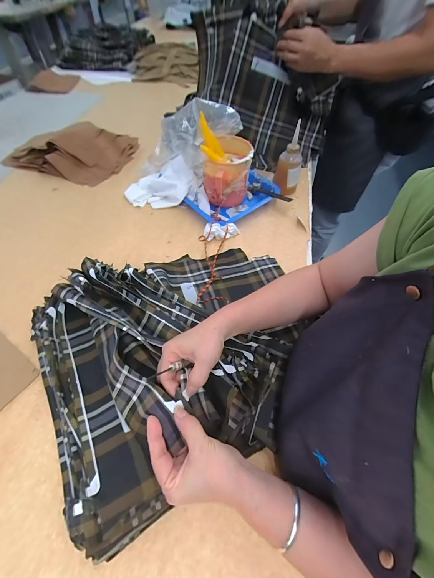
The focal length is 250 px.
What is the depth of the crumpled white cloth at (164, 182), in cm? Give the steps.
Endpoints: (133, 206), (191, 170)
True size: about 18.0 cm
Apparent size = sqrt((191 - 133)^2 + (206 - 170)^2) = 68 px
Depth = focal length * true size / apparent size = 250 * 18.0 / 68 = 66.2 cm
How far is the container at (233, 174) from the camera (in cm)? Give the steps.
Endpoints: (232, 136), (219, 207)
True size: about 18.0 cm
Apparent size = sqrt((232 - 219)^2 + (207 - 136)^2) = 72 px
Depth = focal length * true size / apparent size = 250 * 18.0 / 72 = 62.5 cm
